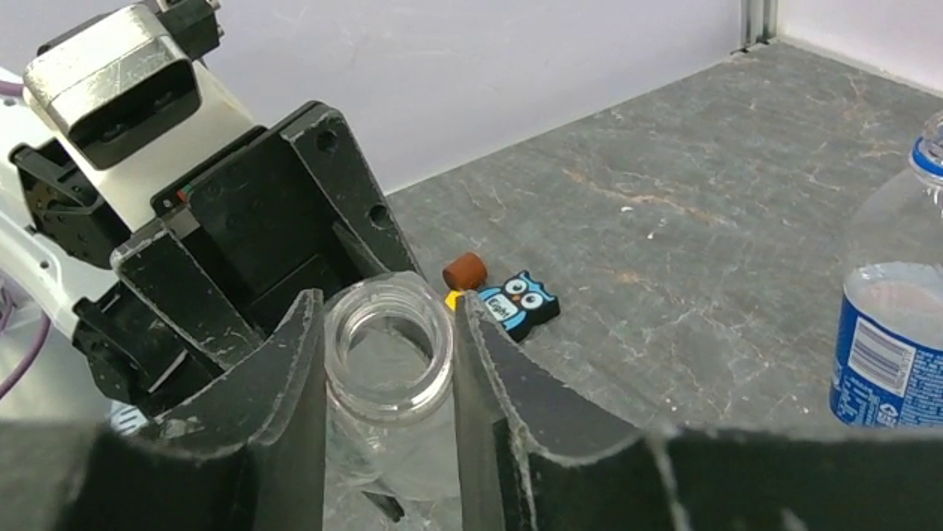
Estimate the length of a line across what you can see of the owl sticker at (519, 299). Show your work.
Physical size ≈ 4.4 cm
Edge pixels: (507, 281), (535, 324)
Apparent size = √((535 − 507)² + (324 − 281)²) = 51 px
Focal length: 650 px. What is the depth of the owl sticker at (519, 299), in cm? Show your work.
Distance from the camera = focal length × physical size / apparent size = 650 × 4.4 / 51 = 56.1 cm
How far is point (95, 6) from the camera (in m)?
0.645
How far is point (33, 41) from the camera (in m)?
0.646
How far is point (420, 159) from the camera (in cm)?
83.1
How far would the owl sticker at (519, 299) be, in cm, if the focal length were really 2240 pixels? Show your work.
Distance from the camera = focal length × physical size / apparent size = 2240 × 4.4 / 51 = 193.3 cm
